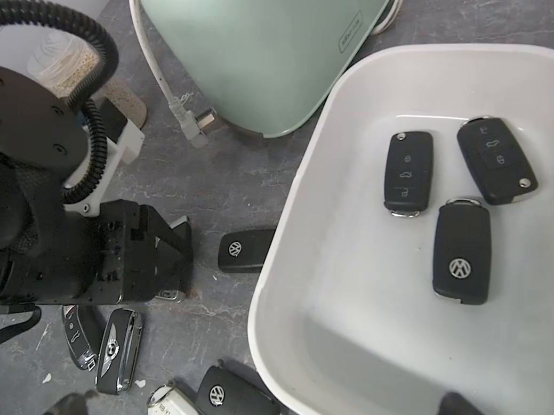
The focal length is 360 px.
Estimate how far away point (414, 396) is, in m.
0.228
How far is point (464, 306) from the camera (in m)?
0.239
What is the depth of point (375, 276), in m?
0.269
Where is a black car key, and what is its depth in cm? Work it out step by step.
Pixel: (492, 151)
Edge pixels: (475, 119), (514, 197)
Size in pixels = √((514 − 475)² + (197 − 119)²) = 87 px
True size ≈ 6.4 cm
Depth = focal length × true size ÷ size in pixels = 360 × 6.4 ÷ 87 = 26.5 cm
